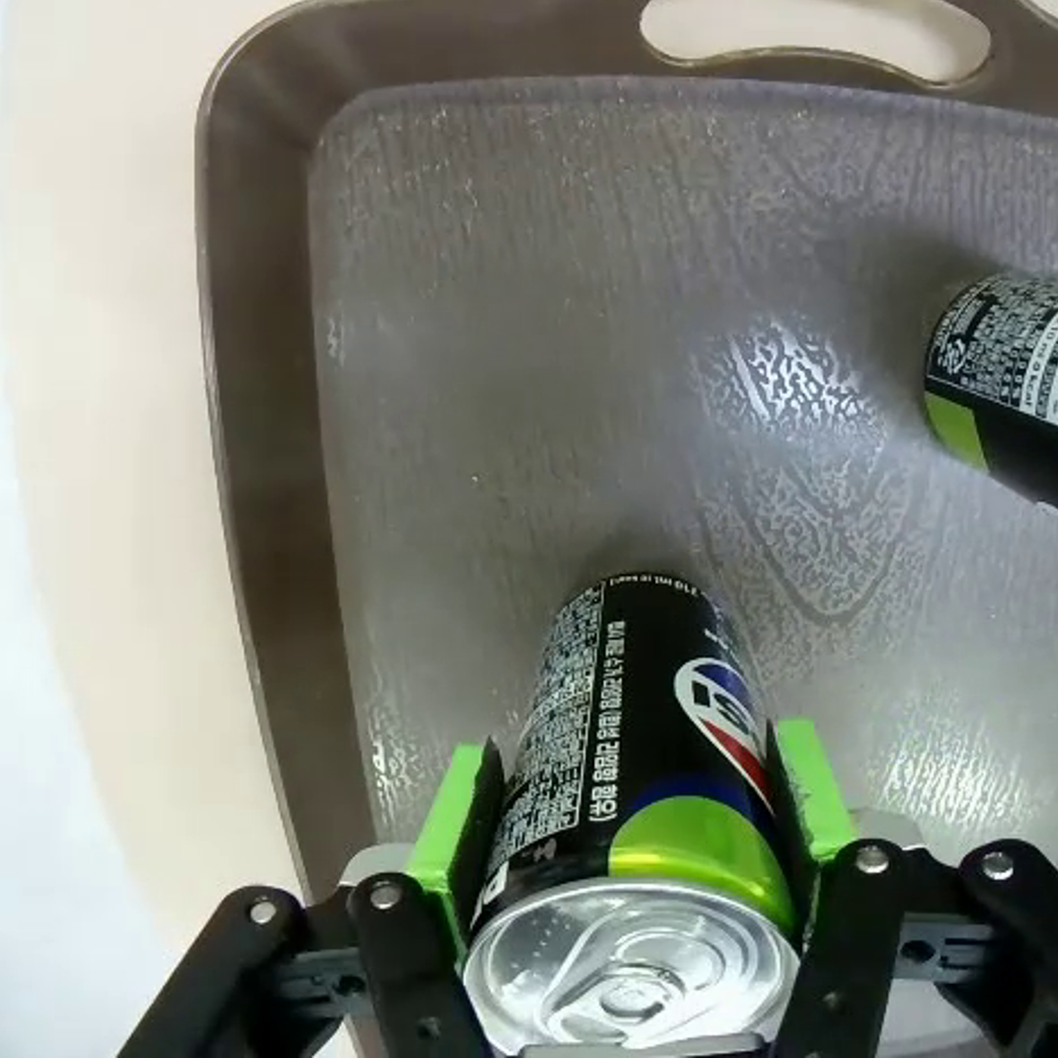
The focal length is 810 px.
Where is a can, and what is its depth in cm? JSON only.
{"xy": [634, 912], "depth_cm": 9.6}
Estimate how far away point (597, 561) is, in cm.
21.2
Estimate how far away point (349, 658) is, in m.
0.222
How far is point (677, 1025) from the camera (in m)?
0.103
